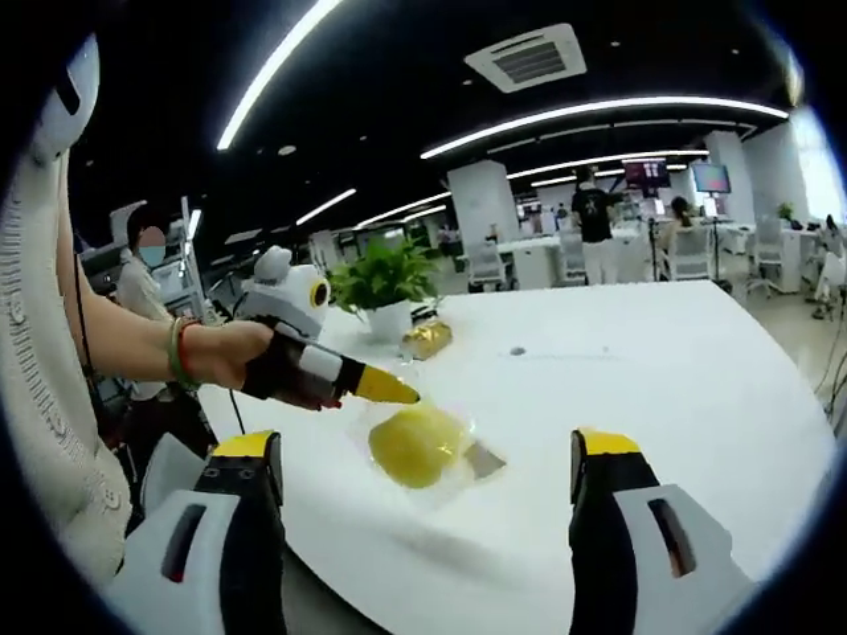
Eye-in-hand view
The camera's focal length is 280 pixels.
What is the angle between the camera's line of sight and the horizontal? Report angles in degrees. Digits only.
15
